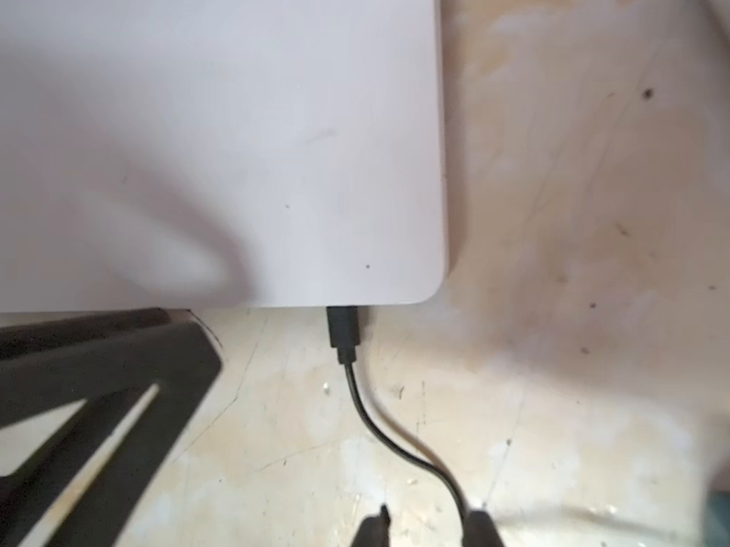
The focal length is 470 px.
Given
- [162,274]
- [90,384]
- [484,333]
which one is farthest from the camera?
[162,274]

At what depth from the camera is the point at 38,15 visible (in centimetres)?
17.0

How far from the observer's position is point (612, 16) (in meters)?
0.12

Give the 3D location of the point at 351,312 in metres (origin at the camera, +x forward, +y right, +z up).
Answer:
(0.148, -0.003, -0.012)

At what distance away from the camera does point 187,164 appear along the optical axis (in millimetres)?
153

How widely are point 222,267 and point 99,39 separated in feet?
0.26

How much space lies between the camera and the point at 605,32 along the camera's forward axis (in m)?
0.12

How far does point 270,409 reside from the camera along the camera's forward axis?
16.5cm

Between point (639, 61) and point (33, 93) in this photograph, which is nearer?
point (639, 61)

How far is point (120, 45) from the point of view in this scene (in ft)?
0.52

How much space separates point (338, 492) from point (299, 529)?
0.02 meters

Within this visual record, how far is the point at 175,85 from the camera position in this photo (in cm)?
15.3

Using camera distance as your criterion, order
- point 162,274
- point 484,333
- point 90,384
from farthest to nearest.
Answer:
point 162,274, point 484,333, point 90,384

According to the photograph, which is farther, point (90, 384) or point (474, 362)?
point (474, 362)

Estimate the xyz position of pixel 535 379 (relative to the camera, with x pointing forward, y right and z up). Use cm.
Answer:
(13.4, 5.2, -3.0)

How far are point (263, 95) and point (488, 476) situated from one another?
0.417ft

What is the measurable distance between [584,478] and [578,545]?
2.0 centimetres

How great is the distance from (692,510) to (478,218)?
100mm

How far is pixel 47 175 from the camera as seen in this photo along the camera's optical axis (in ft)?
0.57

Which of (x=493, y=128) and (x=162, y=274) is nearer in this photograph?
(x=493, y=128)

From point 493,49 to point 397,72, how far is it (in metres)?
0.03

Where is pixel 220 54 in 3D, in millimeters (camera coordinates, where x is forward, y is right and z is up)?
(147, -42, 60)

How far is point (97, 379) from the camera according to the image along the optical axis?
11.6cm
